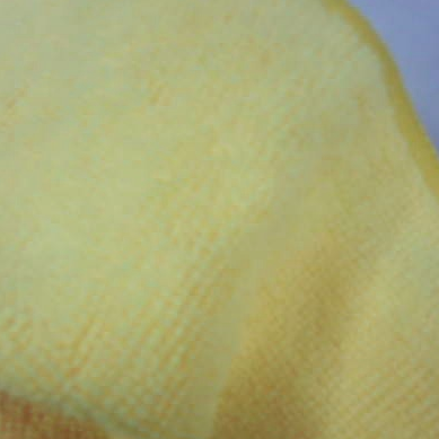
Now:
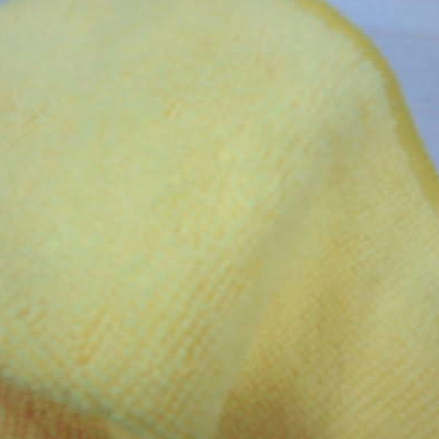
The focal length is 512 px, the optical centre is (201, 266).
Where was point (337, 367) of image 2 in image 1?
moved
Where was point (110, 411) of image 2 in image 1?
moved
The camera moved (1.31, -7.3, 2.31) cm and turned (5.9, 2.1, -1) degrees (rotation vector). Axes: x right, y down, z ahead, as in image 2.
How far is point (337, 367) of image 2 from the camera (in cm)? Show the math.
Same point in image 1: it moved, so can't triangulate
Estimated depth ≈ 10.3 cm
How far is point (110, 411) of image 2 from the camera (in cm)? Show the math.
Same point in image 1: it moved, so can't triangulate
Estimated depth ≈ 8.4 cm
